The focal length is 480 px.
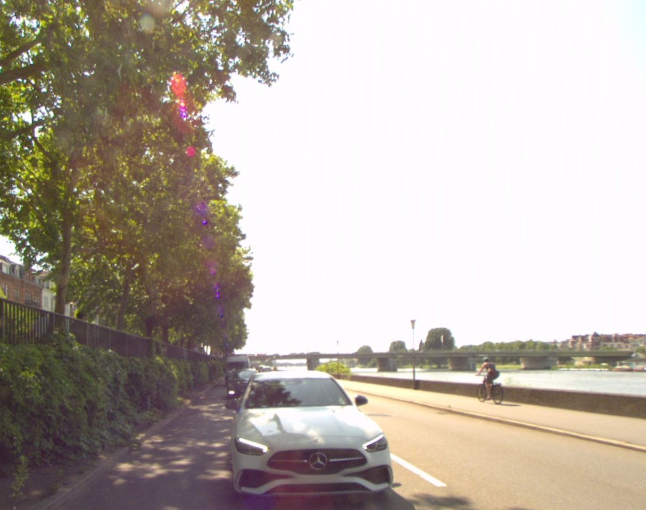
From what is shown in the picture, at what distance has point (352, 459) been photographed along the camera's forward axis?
523 cm

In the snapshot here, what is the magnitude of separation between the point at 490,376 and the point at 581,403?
339cm

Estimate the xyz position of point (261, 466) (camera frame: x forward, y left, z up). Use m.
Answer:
(5.06, 0.69, -2.32)

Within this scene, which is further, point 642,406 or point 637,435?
point 642,406

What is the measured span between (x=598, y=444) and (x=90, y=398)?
9643 mm

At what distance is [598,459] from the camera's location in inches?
348

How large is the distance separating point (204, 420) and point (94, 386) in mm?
6780

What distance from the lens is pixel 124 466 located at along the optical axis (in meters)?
7.37

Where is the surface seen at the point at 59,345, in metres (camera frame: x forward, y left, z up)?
(8.24, 4.93, -1.58)

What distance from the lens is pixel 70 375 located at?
7647mm

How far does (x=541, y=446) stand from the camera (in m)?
10.00

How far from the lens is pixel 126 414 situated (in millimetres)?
11339

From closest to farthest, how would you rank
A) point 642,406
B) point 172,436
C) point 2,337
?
1. point 2,337
2. point 172,436
3. point 642,406

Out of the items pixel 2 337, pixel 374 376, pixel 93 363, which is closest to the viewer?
pixel 2 337

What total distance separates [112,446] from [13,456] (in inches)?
137

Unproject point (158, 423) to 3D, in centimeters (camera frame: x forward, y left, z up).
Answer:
(1192, 444, -440)

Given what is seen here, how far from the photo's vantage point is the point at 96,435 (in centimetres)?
836

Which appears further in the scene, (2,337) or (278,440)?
(2,337)

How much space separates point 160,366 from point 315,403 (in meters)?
10.6

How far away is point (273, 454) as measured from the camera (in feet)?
16.7

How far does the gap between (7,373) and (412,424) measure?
35.2 ft

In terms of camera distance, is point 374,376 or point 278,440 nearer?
point 278,440

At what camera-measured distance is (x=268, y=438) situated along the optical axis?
5427 mm
